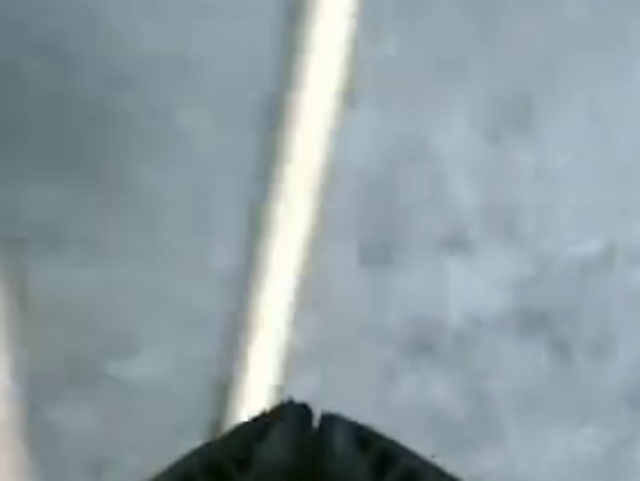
<question>Distance of the spot at (x=537, y=237) from the lens? (Unit: centimetres) Leave out the unit.</question>
<answer>17.8</answer>
<question>Using depth, how far is the spot at (x=145, y=14) from the spot at (x=579, y=330)? (Unit: centimetres) Leave out the unit.</question>
<answer>9.3</answer>
<question>If I'm looking through this camera, how far away is the spot at (x=47, y=227)? (Unit: centimetres) Leave out the unit.</question>
<answer>19.3</answer>
<question>Checking: how far is the spot at (x=579, y=330) from my camera right now? (Unit: centimetres) Leave out the unit.</question>
<answer>18.2</answer>
<question>Judging from the image, how far is the spot at (x=47, y=227) from the spot at (x=409, y=250)? (Unit: centimetres) Leave out the unit.</question>
<answer>6.7</answer>
<question>camera to the spot at (x=67, y=198) distance pls
(Unit: centimetres) Leave out the unit.</question>
<answer>19.1</answer>
